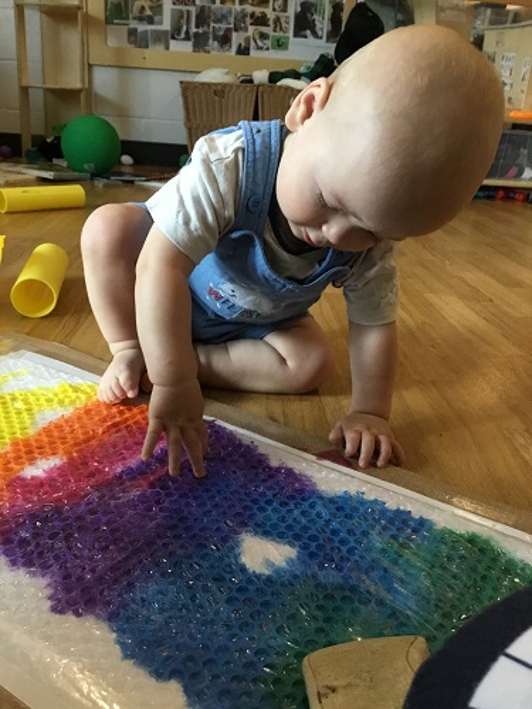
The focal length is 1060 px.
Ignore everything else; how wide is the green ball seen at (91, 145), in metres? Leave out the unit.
0.18
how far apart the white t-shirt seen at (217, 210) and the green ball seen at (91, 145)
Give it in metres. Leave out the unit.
1.95
